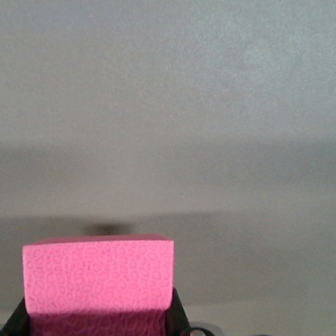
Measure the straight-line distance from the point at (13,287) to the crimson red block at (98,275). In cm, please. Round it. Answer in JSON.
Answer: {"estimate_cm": 12}
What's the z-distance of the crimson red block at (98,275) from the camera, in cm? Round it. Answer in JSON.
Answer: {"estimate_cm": 13}
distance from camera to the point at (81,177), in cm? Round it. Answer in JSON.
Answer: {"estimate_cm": 21}
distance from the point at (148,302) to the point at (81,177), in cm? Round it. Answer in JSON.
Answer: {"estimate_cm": 10}
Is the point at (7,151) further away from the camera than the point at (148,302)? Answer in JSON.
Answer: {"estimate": true}
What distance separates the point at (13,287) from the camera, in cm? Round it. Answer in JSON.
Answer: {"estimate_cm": 22}
